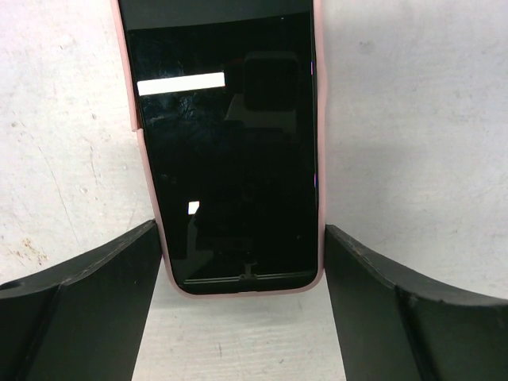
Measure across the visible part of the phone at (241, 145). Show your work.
Real size ≈ 7.7 cm
Edge pixels: (141, 148), (323, 143)
Size in the image = √((323 − 141)² + (148 − 143)²) = 182 px
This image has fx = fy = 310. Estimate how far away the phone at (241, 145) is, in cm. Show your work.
Depth = focal length × real size ÷ size in the image = 310 × 7.7 ÷ 182 = 13.1 cm
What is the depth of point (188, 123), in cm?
12.7
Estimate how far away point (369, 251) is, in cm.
10.5
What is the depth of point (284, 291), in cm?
14.9
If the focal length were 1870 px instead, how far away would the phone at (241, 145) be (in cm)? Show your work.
Depth = focal length × real size ÷ size in the image = 1870 × 7.7 ÷ 182 = 79.1 cm
